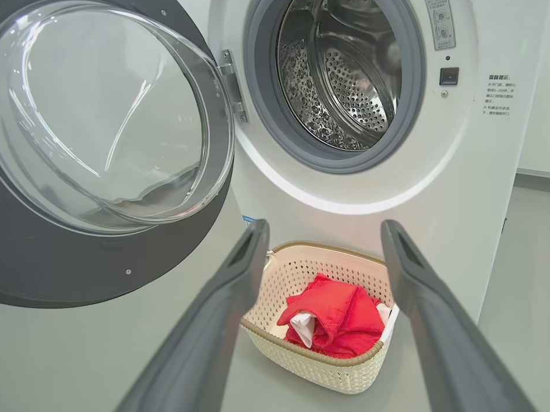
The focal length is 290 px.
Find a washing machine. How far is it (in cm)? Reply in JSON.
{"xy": [411, 149], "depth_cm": 42.6}
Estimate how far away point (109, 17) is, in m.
0.335
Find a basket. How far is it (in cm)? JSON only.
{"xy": [299, 259], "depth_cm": 61.9}
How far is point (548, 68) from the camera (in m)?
0.727
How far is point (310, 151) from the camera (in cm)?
50.7
